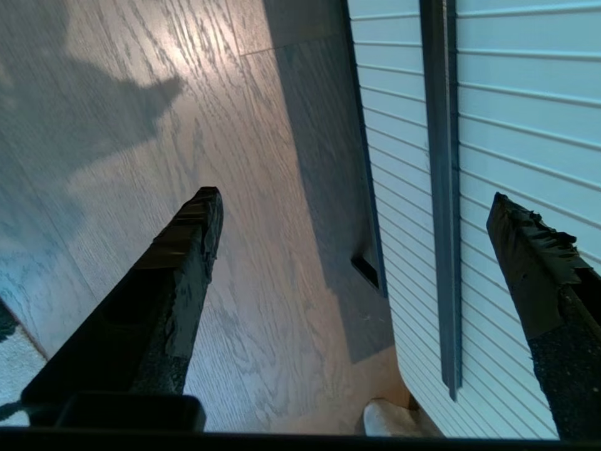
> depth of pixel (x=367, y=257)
64.9 cm
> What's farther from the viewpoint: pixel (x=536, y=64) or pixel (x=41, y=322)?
Pixel (x=41, y=322)
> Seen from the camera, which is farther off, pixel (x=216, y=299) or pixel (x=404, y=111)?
Pixel (x=216, y=299)
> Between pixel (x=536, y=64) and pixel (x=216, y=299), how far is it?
48.9 cm
